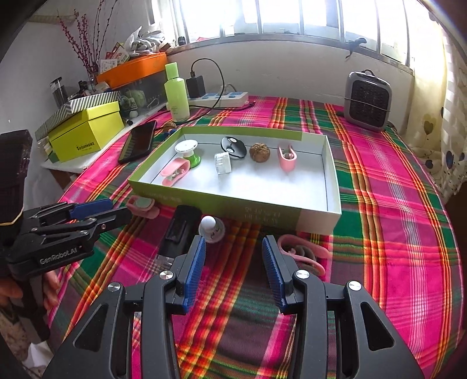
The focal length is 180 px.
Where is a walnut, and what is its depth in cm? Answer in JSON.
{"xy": [259, 152], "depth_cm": 23.3}
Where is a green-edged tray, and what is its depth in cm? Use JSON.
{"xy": [331, 175], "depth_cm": 18.5}
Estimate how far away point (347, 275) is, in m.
0.13
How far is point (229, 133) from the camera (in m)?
0.27
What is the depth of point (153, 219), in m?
0.20
